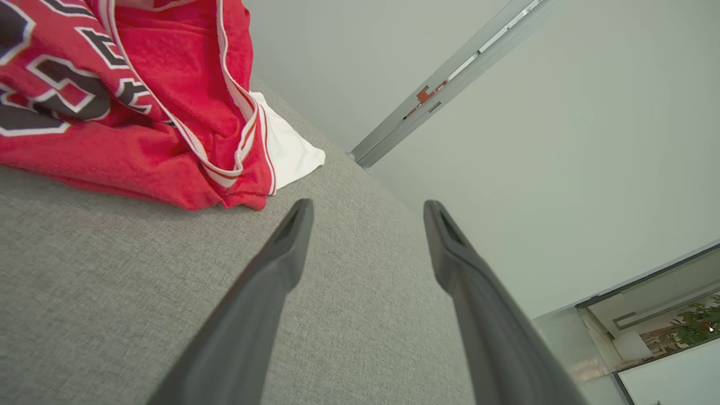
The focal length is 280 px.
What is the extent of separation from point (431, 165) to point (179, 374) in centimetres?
76.2

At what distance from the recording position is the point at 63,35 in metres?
0.13

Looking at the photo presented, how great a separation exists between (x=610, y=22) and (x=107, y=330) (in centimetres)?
87.7

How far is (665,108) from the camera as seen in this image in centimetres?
62.0

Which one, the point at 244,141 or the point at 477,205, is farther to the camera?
the point at 477,205

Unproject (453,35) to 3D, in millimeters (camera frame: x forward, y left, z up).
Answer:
(587, -201, 342)

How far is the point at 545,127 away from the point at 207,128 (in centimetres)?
75.6

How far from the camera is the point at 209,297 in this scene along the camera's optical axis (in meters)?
0.17

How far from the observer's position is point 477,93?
64.9 cm

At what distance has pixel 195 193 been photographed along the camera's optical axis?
0.18 meters

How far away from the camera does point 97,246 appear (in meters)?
0.14

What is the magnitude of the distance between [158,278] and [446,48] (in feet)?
2.16

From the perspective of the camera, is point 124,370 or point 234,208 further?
point 234,208

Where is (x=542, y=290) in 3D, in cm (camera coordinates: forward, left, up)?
(101.0, -68.3, -36.5)

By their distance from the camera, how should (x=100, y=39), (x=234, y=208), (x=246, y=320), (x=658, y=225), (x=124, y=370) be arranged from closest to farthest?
(x=246, y=320) → (x=124, y=370) → (x=100, y=39) → (x=234, y=208) → (x=658, y=225)

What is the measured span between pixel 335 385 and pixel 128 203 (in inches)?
7.26

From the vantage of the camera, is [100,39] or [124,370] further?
[100,39]

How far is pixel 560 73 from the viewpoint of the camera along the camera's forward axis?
0.61 metres

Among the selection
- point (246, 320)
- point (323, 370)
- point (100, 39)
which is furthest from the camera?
point (323, 370)

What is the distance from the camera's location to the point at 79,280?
13.2 cm

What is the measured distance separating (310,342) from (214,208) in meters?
0.12

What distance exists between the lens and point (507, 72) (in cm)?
61.8

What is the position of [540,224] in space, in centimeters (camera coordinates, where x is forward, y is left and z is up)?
(84.1, -56.0, -9.6)
